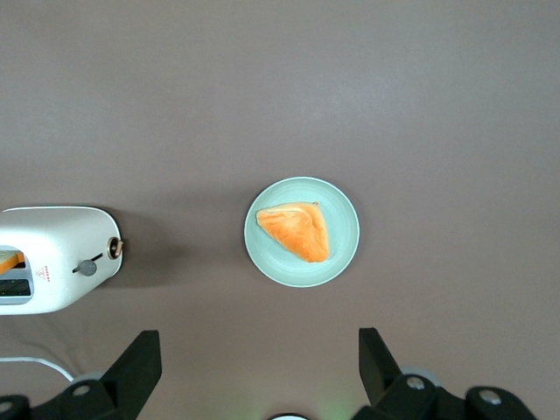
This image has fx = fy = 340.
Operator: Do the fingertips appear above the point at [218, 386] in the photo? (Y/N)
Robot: Y
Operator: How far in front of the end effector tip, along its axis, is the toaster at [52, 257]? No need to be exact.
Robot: approximately 30 centimetres
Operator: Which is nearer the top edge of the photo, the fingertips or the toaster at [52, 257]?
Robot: the toaster at [52, 257]
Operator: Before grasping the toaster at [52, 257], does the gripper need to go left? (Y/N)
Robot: Y
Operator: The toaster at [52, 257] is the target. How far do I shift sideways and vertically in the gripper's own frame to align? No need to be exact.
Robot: 31 centimetres left / 5 centimetres down
